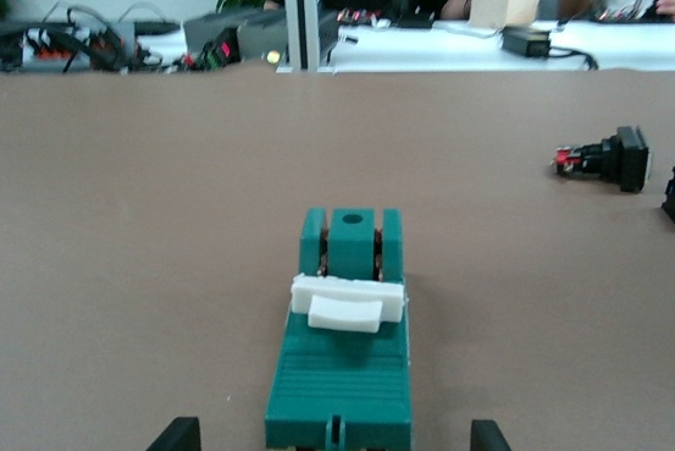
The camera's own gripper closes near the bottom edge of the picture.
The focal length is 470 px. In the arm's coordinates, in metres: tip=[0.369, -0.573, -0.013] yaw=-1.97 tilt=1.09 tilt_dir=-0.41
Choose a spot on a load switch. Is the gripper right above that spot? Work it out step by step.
Load switch: pixel (343, 361)
Going straight down, the gripper lands at: (335, 447)
Gap right in the image ~ 0.004 m
Gap up in the image ~ 0.009 m
Image right, in the arm's axes = (cos(yaw), sin(yaw)) = (cos(-1.97), sin(-1.97)) = (-0.389, -0.921)
Image up, in the arm's axes = (-sin(yaw), cos(yaw)) = (0.921, -0.389)
Move = gap right * image right + gap up * image up = 0.004 * (-0.389, -0.921) + 0.009 * (0.921, -0.389) = (0.007, -0.007) m
Goal = tip + move = (0.369, -0.573) + (0.007, -0.007) = (0.376, -0.580) m
Distance to move = sqrt(0.007**2 + (-0.007)**2) = 0.010 m
Lined up (within 0.02 m)? 0.010 < 0.02, so yes
